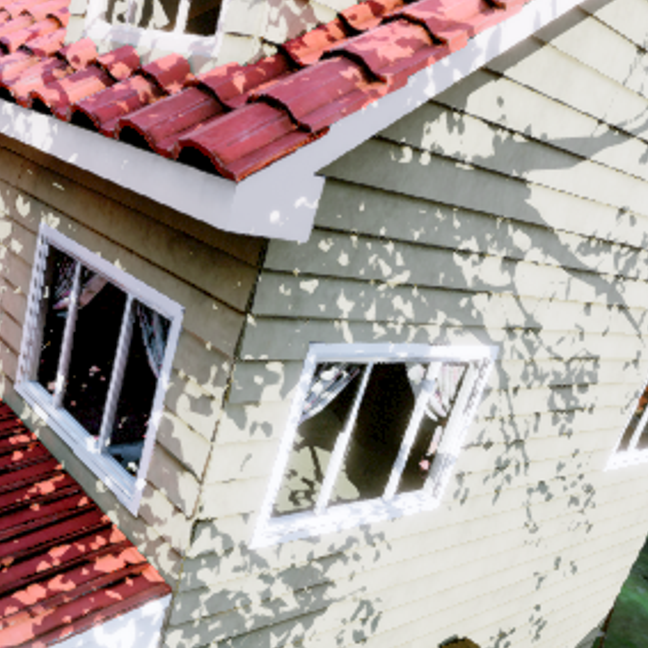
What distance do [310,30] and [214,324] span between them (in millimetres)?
1610

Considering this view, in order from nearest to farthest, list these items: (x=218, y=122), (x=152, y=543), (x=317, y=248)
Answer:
(x=218, y=122)
(x=317, y=248)
(x=152, y=543)

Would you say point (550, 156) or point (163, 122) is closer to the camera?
point (163, 122)

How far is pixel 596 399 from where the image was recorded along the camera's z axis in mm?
7264

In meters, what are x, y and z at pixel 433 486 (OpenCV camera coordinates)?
(0.84, 1.31, 5.84)

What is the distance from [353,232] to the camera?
413cm

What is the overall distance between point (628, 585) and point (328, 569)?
1212cm

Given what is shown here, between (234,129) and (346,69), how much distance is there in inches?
25.5

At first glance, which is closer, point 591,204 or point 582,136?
point 582,136

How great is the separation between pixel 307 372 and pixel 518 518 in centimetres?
381

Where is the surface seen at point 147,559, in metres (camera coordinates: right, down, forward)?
(-1.10, 1.47, 4.34)

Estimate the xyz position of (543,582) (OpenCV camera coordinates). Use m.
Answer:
(2.40, 2.91, 8.28)

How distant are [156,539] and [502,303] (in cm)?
293

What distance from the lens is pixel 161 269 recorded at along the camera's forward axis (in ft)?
14.2

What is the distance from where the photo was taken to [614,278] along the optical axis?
6547 mm

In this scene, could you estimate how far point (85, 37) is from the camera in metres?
4.99

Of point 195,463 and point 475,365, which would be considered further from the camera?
point 475,365

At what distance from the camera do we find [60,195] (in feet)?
17.2

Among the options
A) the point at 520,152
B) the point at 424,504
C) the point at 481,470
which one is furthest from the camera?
the point at 481,470

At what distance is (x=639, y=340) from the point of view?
7424mm

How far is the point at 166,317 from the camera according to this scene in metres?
4.33

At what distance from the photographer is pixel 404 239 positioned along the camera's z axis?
4425 mm

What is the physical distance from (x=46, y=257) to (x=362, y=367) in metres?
2.58
